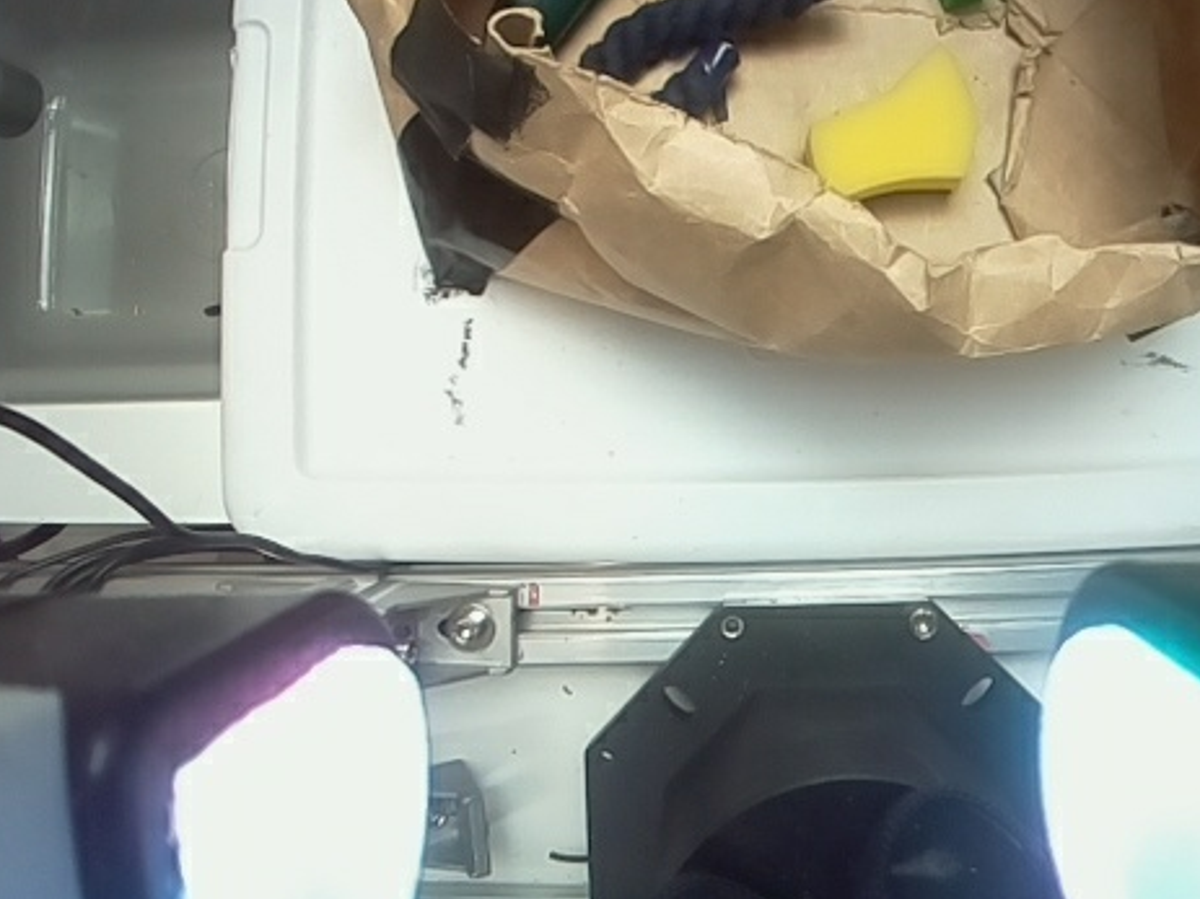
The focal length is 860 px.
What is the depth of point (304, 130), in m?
0.293
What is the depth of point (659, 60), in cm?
28.6
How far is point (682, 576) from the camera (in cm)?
28.3
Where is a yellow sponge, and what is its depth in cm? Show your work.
Pixel: (903, 141)
Endpoints: (876, 99), (932, 189)
Apparent size = sqrt((932 - 876)^2 + (189 - 99)^2) = 106 px
True size ≈ 3.3 cm
Depth = focal length * true size / apparent size = 860 * 3.3 / 106 = 26.8 cm
